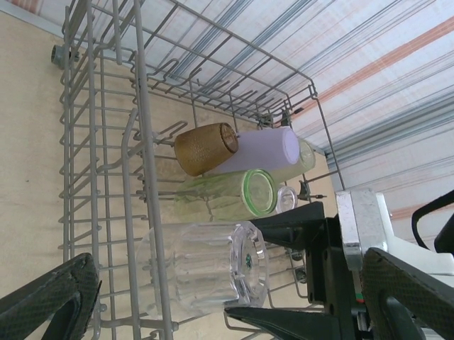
1. So how long's the amber cup seen at (x=206, y=147)? Measure in millimetres. Number only.
97
2. open gripper how much for the amber cup seen at (x=206, y=147)? Measure in millimetres. Number only.
67
3. Please tell me the depth of the yellow-green cup seen at (x=227, y=195) as seen from the camera. Measure in millimetres. Number only.
345
4. How far does the amber cup seen at (x=206, y=147) lie from the point of view of this shot? Measure in millimetres. Number only.
404
5. What's the depth of the lilac cup seen at (x=264, y=149) in this frame? Measure in millimetres. Number only.
437
6. What distance is there between the yellow-green cup seen at (x=227, y=195) and the lilac cup seen at (x=264, y=149)? Measure in millimetres. Number only.
126
